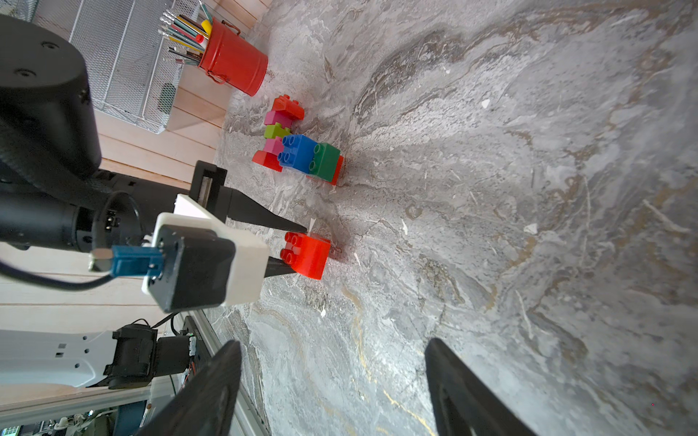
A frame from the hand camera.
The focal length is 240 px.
Operator: How far do the fingertips need to slide left or right to match up with the blue brick (inches)?
Robot: 1.6 left
Operator: How far is it, along the gripper's heading, from the fingertips to the blue brick (inches)? Leave out the unit.
Robot: 7.0
Operator: In this wrist-cam shot, should you move up or down to point straight at the blue brick?
Robot: up
